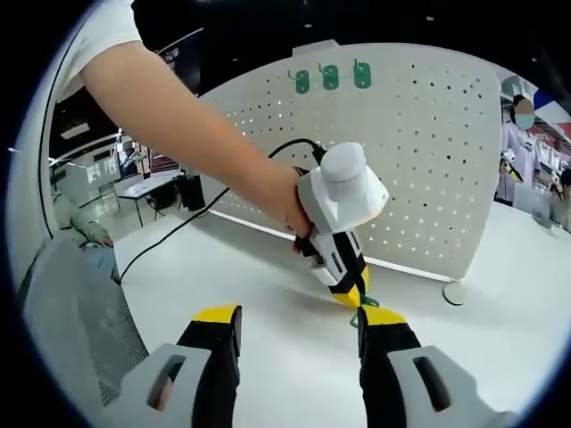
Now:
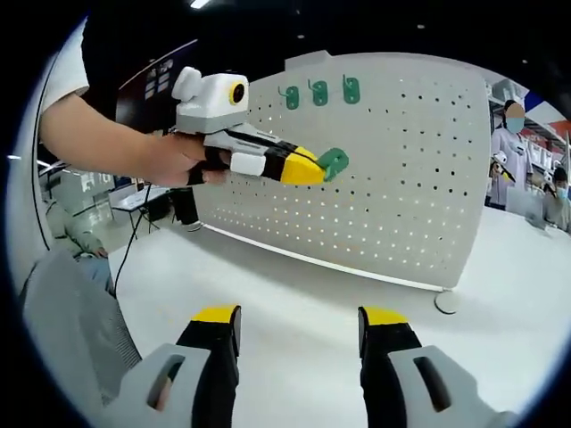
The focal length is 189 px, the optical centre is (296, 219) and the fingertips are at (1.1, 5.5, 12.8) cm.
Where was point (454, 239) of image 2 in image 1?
[464, 228]
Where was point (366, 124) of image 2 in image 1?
[377, 109]
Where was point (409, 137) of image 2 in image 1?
[421, 123]
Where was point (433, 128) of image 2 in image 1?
[444, 116]
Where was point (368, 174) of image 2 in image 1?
[378, 159]
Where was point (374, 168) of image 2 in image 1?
[385, 153]
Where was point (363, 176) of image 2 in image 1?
[374, 161]
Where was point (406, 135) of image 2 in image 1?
[417, 121]
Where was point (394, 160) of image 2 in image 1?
[405, 146]
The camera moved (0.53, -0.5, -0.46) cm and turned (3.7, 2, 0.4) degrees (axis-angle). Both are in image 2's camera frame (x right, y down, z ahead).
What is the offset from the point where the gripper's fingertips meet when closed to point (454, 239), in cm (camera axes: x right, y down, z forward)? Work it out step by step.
Match in image 1: (464, 228)
Lens distortion: too large to triangulate
Depth ≈ 21.8 cm
Right of the camera ≈ 24.7 cm
Down from the camera ≈ 3.2 cm
Offset = (right, down, depth) − fingertips = (24.7, 3.2, 21.8) − (1.1, 5.5, 12.8) = (23.6, -2.3, 9.0) cm
Would closing now pinch that exact spot? no
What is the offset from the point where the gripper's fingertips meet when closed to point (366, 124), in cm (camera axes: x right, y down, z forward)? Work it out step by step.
Match in image 1: (377, 109)
Lens distortion: too large to triangulate
Depth ≈ 23.8 cm
Right of the camera ≈ 10.2 cm
Down from the camera ≈ -13.9 cm
Offset = (right, down, depth) − fingertips = (10.2, -13.9, 23.8) − (1.1, 5.5, 12.8) = (9.1, -19.4, 11.0) cm
Would closing now pinch that exact spot? no
